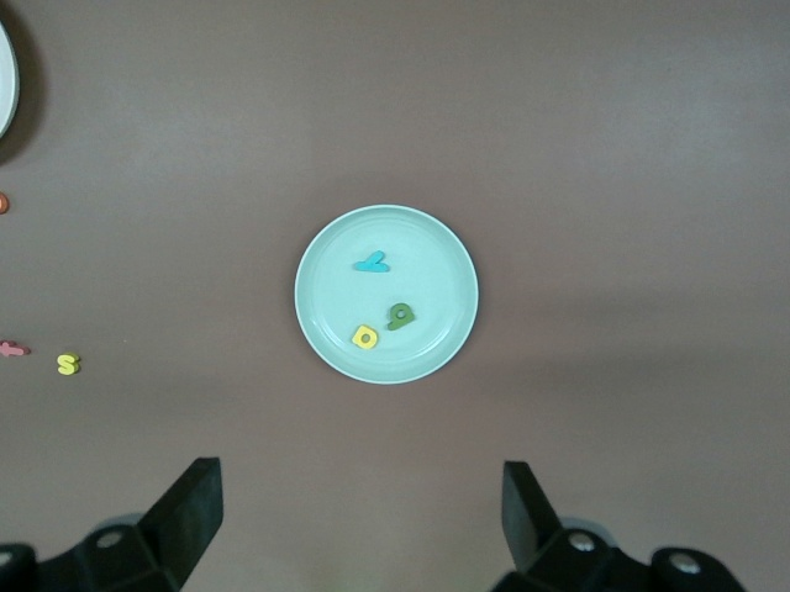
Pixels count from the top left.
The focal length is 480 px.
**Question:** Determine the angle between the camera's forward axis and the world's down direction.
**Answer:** Roughly 11 deg.

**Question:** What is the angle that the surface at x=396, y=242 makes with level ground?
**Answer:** Roughly 4 deg.

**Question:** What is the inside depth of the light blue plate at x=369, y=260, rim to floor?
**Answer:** Roughly 19 mm.

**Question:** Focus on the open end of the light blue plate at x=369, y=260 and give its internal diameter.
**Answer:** Roughly 188 mm.

